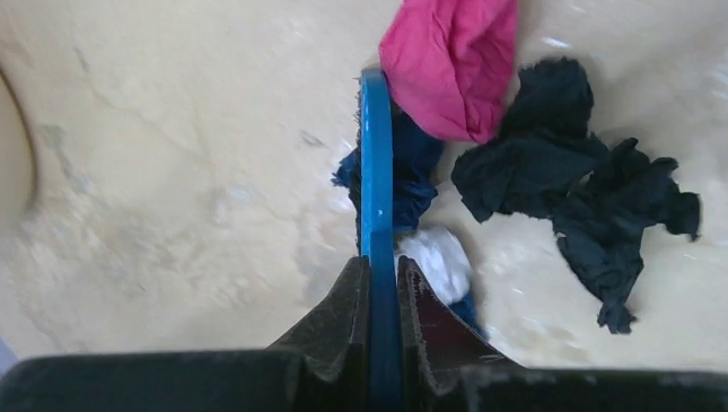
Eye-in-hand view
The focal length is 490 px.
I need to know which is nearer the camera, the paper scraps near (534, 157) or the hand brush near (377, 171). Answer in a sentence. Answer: The hand brush is closest.
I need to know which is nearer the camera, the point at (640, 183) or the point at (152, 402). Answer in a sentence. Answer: The point at (152, 402) is closest.
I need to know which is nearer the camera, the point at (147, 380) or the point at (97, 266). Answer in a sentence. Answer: The point at (147, 380) is closest.
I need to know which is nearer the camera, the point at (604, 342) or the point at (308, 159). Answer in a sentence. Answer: The point at (604, 342) is closest.
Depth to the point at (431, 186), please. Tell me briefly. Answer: 0.208 m or so.
